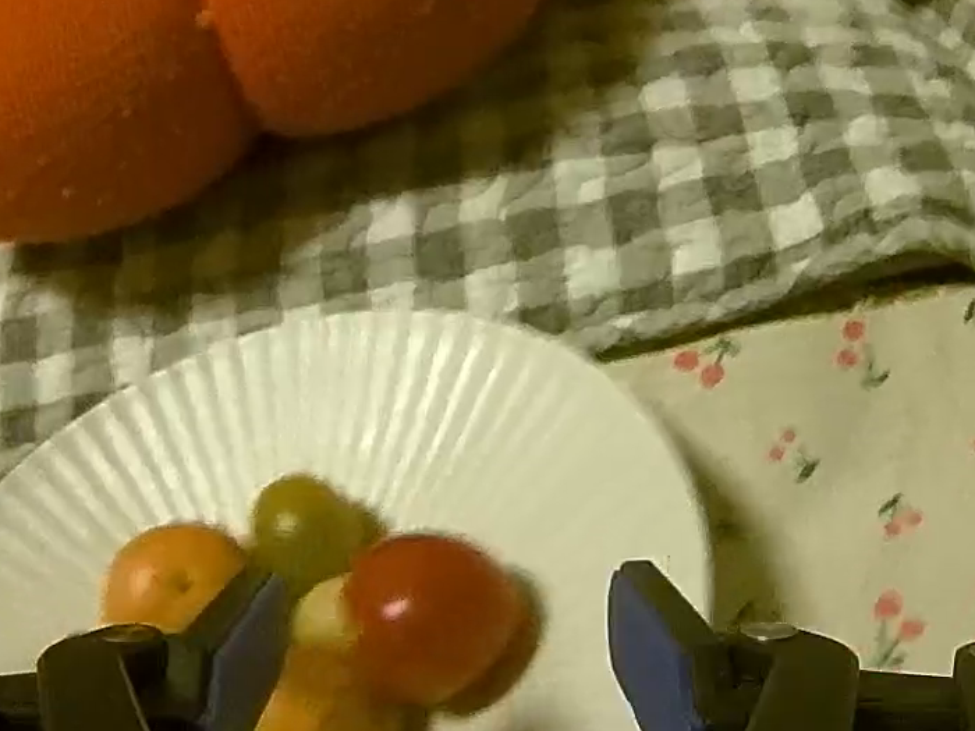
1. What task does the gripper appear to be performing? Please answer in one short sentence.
The gripper appears to be picking up or placing small, round, fruit-like items on a plate.
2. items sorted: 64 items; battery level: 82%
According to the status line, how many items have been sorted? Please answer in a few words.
64 items
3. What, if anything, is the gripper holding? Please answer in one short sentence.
The gripper does not appear to be holding anything, as its jaws are open around the red, round item.
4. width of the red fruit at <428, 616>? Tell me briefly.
1.5 inches, roughly.
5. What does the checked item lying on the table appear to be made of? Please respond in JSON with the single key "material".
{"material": "fabric"}
